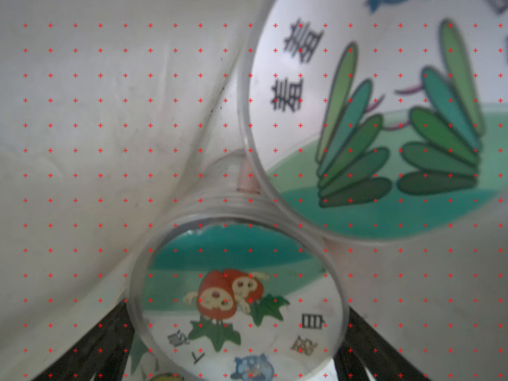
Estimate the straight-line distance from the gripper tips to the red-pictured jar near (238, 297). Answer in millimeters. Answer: 26 millimetres
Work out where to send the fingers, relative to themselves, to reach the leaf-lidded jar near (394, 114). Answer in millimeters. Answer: Right 40 millimetres, up 79 millimetres and back 7 millimetres
